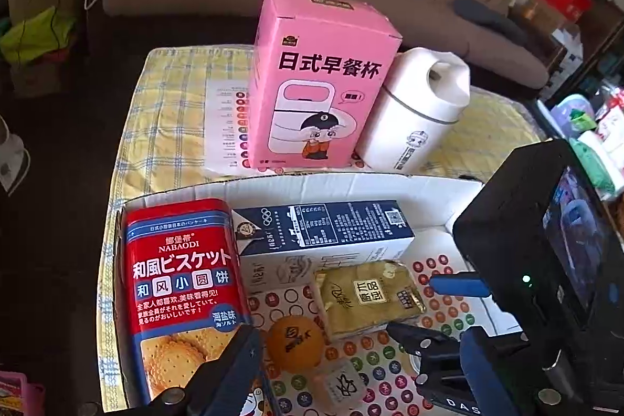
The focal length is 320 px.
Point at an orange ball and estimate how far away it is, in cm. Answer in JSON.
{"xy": [294, 339], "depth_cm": 18.8}
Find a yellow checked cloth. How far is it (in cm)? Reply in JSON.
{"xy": [168, 92], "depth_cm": 29.9}
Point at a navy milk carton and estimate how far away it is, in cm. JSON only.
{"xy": [326, 229], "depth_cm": 21.9}
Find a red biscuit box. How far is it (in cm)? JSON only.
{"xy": [184, 308], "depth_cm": 14.2}
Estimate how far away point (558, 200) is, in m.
0.103
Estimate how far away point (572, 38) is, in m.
1.521
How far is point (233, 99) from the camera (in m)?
0.330
